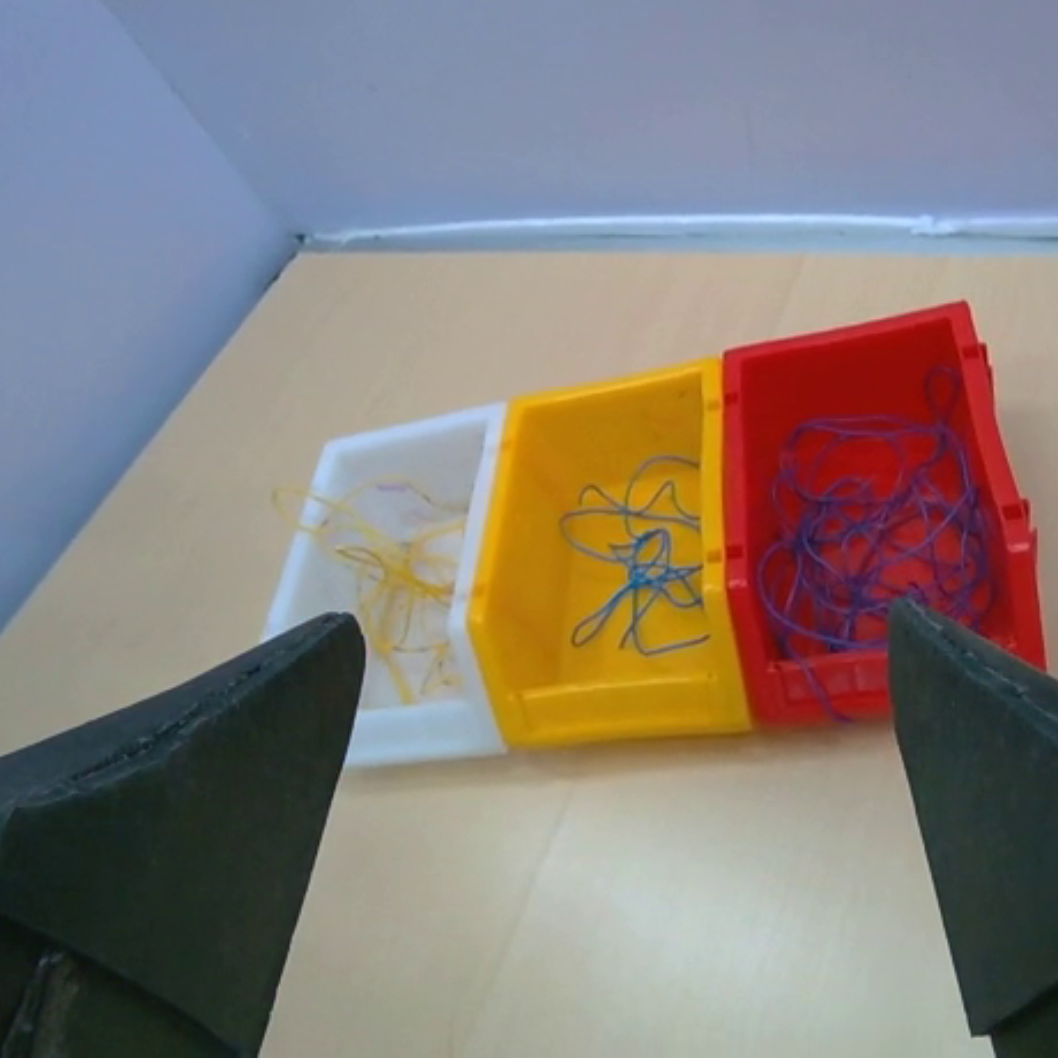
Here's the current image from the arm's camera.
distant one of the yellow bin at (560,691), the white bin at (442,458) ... The white bin.
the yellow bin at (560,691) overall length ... 178 millimetres.
